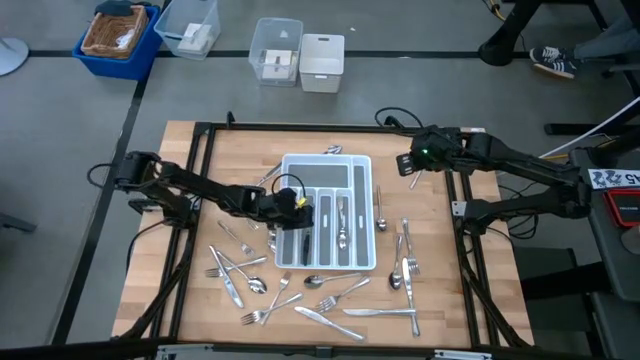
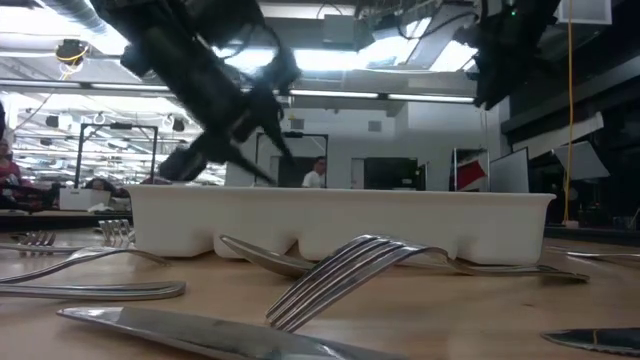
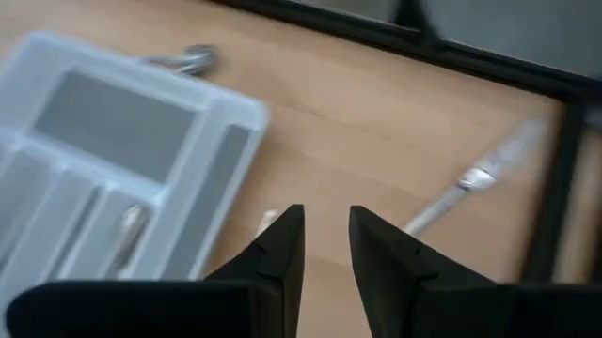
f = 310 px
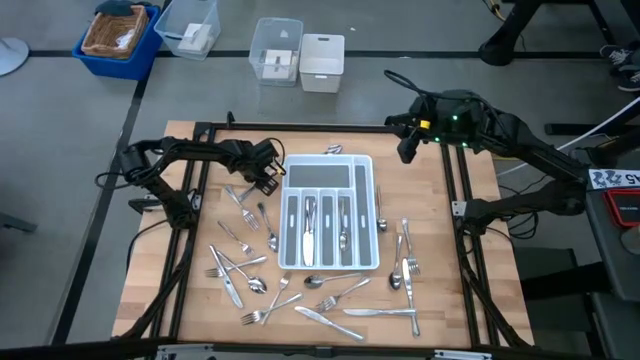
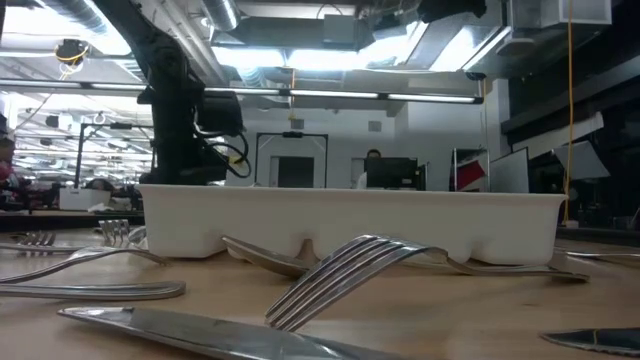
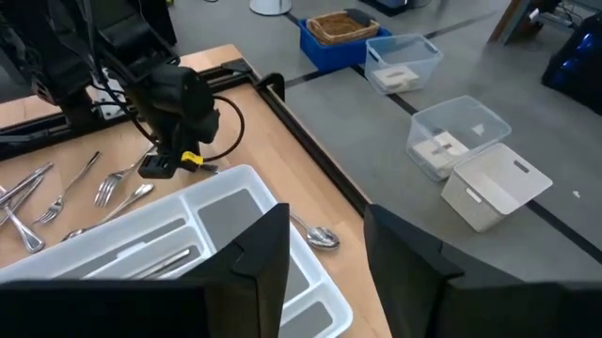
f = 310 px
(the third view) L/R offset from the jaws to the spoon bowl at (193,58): 13.8 cm left.
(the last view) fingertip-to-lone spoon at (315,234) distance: 40.2 cm.
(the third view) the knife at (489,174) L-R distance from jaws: 18.3 cm right.
